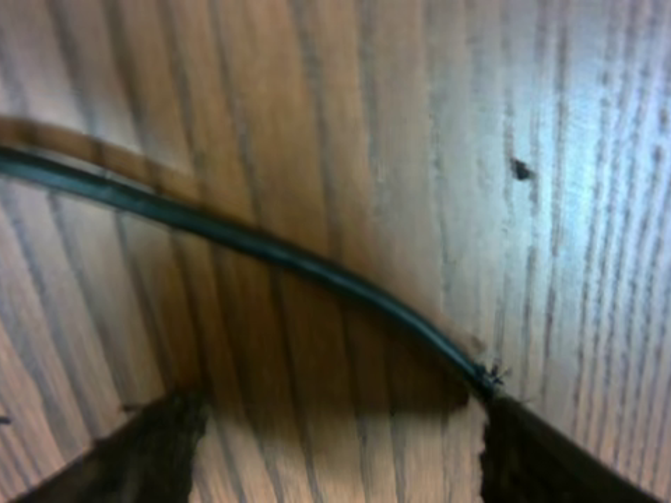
Quick check: how far is the point at (480, 329) from the point at (271, 172), in cm? Return JSON.
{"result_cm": 5.4}
Quick check: how far is the point at (660, 84) from the point at (453, 439), in cm? Return JSON.
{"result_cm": 8.5}
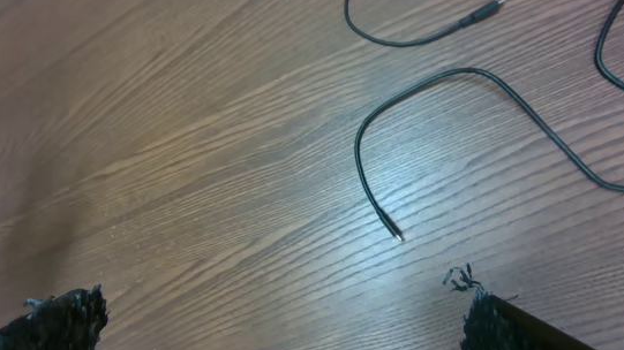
Quick check: how far is the point at (380, 265) from the point at (137, 259), in cm? Return JSON.
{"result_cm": 29.6}
Quick check: how far is the point at (253, 139) from the point at (83, 271), in cm? Return JSON.
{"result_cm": 29.6}
